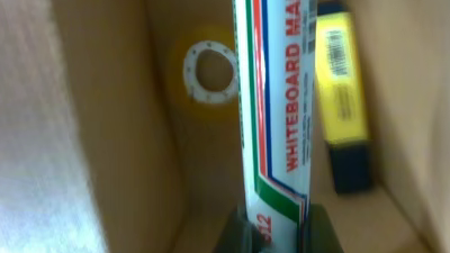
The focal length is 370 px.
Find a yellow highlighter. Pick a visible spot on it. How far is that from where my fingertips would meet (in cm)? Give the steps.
Where the fingertips would meet: at (279, 222), depth ≈ 9.5 cm
Yellow highlighter: at (340, 86), depth ≈ 21.3 cm
Ahead = object depth − fingertip depth = 21.3 − 9.5 = 11.8 cm
Right of the fingertips ≈ 3.5 cm
Down from the fingertips ≈ -3.6 cm
Distance = √(ahead² + right² + down²) = √(11.8² + 3.5² + (-3.6)²) = 12.8 cm
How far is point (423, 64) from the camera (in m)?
0.151
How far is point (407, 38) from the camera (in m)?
0.163
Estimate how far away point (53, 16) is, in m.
0.124
